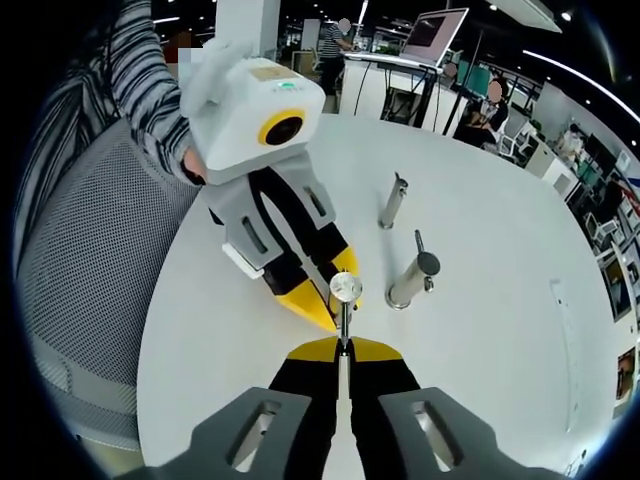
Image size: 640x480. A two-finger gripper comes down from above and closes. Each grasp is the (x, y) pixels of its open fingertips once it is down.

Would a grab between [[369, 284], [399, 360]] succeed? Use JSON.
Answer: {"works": false, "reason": "misses"}

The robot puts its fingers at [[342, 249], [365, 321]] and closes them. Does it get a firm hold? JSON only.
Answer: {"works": false, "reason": "misses"}

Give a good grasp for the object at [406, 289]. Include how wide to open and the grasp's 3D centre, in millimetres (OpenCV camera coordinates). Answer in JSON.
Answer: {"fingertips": [[375, 288], [444, 280]], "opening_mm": 66, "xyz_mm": [64, 32, 160]}

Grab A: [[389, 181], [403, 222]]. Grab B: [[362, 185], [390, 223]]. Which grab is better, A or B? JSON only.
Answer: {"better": "A", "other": "slips"}

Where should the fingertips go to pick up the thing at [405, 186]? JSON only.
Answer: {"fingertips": [[370, 191], [417, 213]]}

